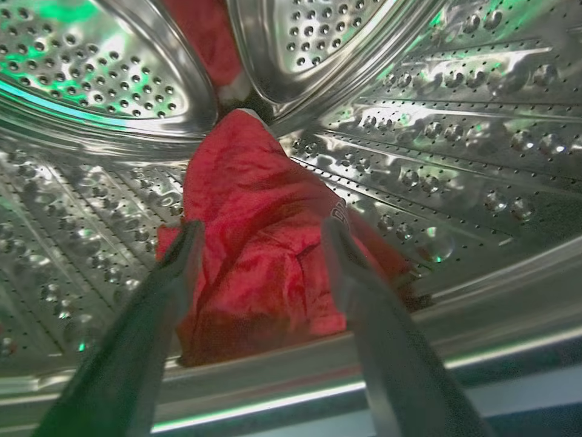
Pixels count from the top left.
> Identify whichever of the point at column 508, row 297 and the point at column 247, row 291 lies farther from the camera.
That's the point at column 247, row 291.
> What's the distance from my viewpoint to the crumpled red garment at column 246, row 164? In inches, please. Round it. If something is missing from the image, reply "None".
About 10 in from the camera.
